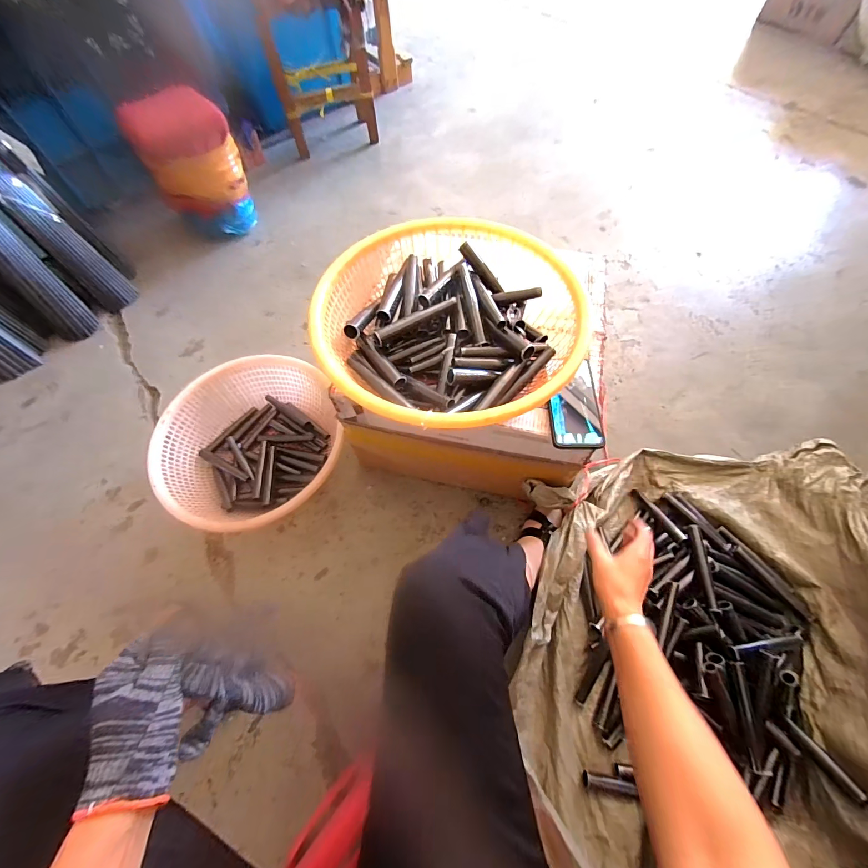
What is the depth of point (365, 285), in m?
0.544
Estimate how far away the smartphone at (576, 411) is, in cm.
60.9
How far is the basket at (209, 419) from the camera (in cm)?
86.0
